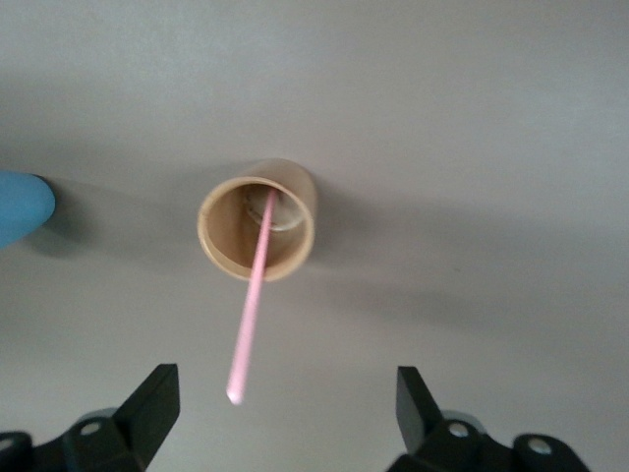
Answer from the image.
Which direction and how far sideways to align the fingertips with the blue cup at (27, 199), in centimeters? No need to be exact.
26 centimeters left
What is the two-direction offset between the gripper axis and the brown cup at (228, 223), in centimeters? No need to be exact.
6 centimeters left, 5 centimeters up
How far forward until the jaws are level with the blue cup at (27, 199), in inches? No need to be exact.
8 inches
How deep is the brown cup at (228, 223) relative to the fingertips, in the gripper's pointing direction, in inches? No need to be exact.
7 inches
